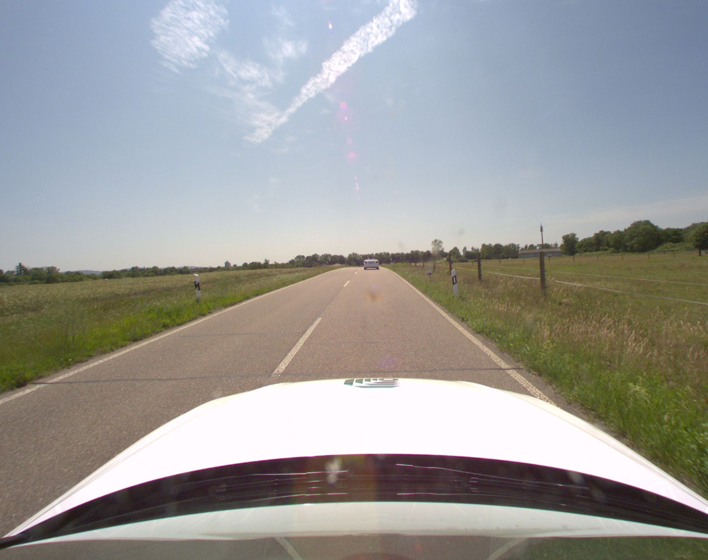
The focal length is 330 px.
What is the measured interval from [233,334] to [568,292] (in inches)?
339

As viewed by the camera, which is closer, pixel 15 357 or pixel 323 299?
pixel 15 357

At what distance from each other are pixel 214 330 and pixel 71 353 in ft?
7.43

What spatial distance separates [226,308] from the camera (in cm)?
1013

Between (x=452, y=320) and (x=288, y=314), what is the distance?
13.4 ft

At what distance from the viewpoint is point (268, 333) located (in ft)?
22.1

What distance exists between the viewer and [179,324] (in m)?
8.06

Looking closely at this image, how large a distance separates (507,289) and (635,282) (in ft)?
14.3

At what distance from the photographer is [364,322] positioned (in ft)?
24.2

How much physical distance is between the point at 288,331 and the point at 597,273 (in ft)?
47.9

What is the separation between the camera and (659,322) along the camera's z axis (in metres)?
4.97

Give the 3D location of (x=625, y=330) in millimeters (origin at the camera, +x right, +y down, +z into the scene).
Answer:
(4247, 780, 5112)

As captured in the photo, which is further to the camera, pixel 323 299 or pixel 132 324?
pixel 323 299

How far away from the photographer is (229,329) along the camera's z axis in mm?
7218

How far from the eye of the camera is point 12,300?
37.4 ft

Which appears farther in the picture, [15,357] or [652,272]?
[652,272]

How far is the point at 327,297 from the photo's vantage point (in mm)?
11801

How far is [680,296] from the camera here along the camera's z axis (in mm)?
7949

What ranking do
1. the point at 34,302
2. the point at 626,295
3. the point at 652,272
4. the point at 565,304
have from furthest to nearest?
the point at 652,272 > the point at 34,302 > the point at 626,295 > the point at 565,304

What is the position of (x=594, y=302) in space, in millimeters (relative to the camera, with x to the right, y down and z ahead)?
(5629, 520, 7637)

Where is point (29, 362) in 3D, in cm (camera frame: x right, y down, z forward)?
(-447, 111, 489)

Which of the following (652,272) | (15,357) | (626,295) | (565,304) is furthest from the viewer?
(652,272)

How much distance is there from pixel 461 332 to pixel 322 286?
10.8m
